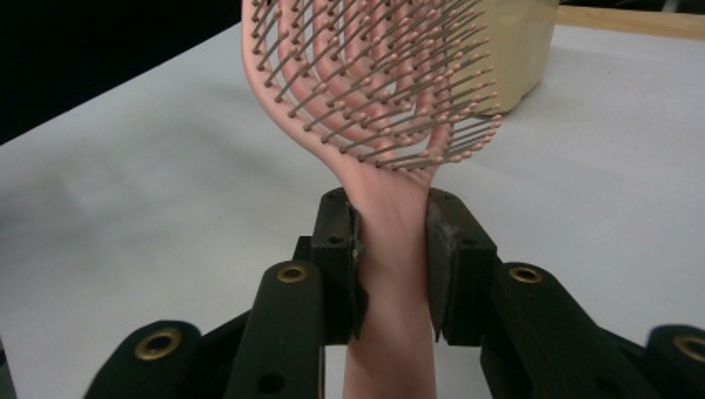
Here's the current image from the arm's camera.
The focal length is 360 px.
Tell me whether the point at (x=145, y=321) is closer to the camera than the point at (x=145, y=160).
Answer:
Yes.
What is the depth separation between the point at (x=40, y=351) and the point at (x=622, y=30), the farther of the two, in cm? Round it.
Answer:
15
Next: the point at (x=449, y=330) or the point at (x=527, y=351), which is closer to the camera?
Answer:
point at (x=527, y=351)
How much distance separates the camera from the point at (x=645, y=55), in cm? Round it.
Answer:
30
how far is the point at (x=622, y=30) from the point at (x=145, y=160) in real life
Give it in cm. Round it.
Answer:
49
